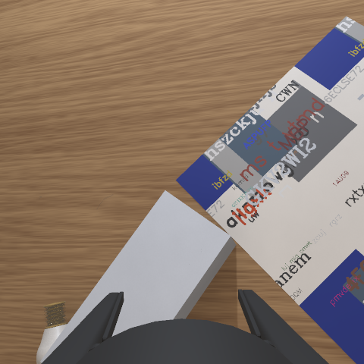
| camera range to the bulb near (51, 327) (inches) | 9 |
| distance the block near (160, 267) to the bulb near (51, 327) (inches) | 4 |
| depth to the block near (160, 267) (inches) | 8 |
| farther of the surface at (46, 120) and the surface at (315, 88) | surface at (46, 120) |
